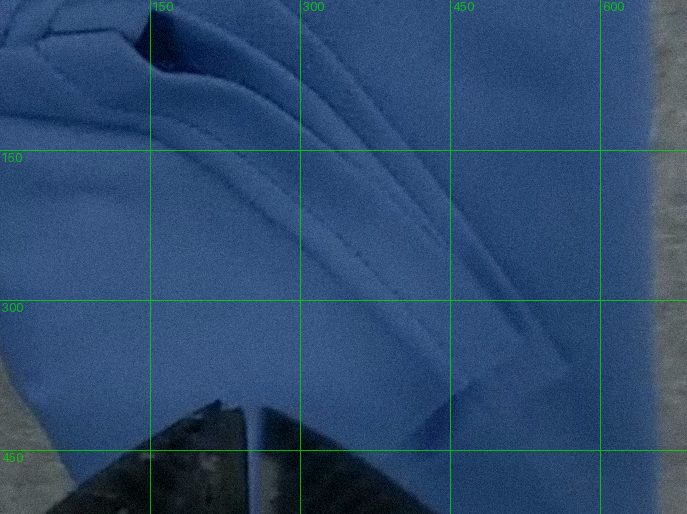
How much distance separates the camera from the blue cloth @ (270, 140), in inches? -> 6.1 inches
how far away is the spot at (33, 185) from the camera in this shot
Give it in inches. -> 6.1 inches
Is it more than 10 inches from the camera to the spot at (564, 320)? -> no
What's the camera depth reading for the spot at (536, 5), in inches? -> 6.6 inches
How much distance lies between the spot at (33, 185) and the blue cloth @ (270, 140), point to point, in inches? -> 1.6 inches
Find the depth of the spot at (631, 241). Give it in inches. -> 7.2 inches
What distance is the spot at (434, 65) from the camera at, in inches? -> 6.7 inches
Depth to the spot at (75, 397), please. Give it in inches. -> 6.5 inches
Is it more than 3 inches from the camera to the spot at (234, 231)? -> yes
